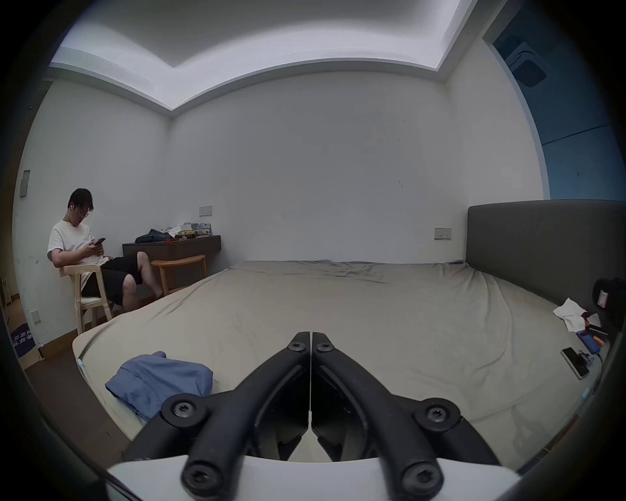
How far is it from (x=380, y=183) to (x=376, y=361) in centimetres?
132.3

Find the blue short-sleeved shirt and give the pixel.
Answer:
(159, 380)

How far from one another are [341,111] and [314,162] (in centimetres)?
54.6

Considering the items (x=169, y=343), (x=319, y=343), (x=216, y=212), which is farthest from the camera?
(x=216, y=212)

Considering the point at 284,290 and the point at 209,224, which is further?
the point at 209,224

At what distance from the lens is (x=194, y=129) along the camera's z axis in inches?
60.69

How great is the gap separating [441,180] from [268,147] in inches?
60.23

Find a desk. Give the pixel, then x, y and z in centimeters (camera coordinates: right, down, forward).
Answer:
[172, 248], at (-101.9, -2.2, 109.3)

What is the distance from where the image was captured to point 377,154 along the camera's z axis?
1322mm

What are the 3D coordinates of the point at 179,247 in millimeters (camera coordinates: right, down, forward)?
(-983, -27, 1141)

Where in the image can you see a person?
[84, 248]

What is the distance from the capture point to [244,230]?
1.597 meters

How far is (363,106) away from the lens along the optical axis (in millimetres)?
1265

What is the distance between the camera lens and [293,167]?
1.449 metres

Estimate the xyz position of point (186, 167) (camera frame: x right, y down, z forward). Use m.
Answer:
(-1.416, -0.930, 1.613)

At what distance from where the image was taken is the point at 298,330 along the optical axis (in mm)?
537

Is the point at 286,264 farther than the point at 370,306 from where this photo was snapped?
Yes

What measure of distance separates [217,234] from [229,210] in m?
0.267

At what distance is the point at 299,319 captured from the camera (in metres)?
0.608

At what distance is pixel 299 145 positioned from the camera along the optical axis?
141.1 centimetres
